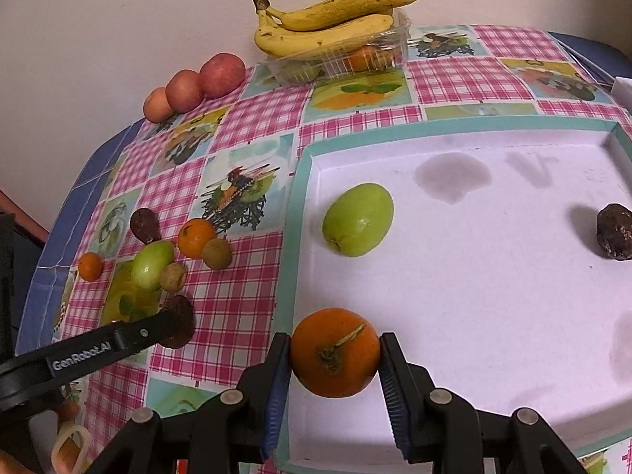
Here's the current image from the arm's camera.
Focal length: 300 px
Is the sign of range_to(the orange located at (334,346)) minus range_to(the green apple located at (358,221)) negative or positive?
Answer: negative
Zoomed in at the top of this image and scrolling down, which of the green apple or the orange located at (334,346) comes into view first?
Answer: the green apple
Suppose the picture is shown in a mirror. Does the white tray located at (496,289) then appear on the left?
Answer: yes
